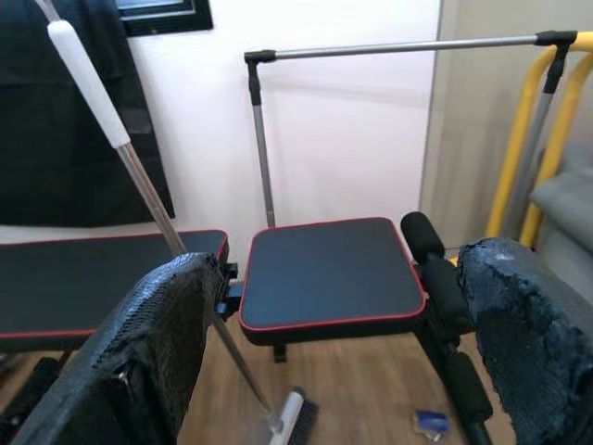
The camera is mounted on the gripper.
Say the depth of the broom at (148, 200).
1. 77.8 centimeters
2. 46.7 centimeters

2

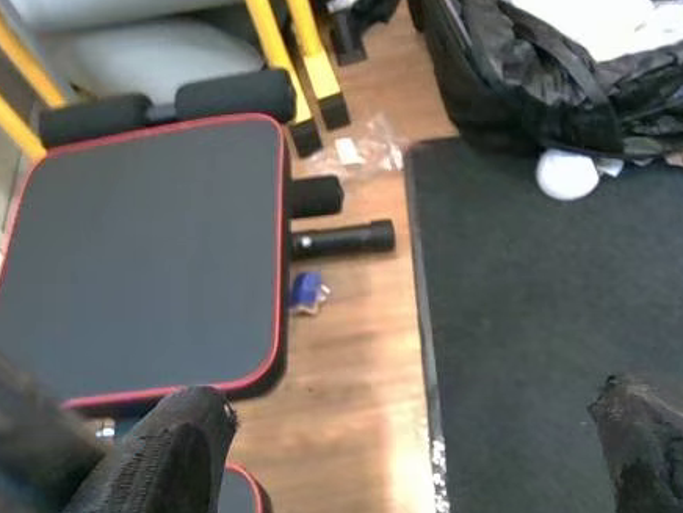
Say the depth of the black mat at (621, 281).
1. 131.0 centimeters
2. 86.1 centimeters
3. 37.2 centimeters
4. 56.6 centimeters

2

